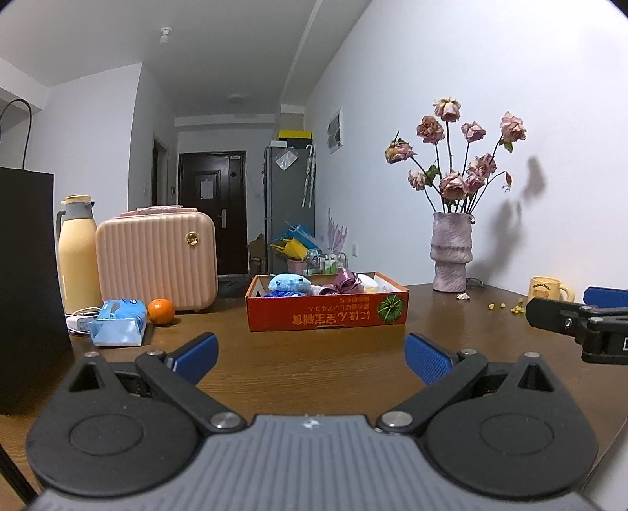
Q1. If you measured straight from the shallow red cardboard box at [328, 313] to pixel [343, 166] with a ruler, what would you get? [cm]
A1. 200.9

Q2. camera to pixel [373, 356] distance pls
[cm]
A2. 44.8

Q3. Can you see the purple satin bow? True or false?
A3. true

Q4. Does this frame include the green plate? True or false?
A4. false

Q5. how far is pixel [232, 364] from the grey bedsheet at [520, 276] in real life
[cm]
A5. can't see any grey bedsheet

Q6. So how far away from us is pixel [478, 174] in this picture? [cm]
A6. 67.3

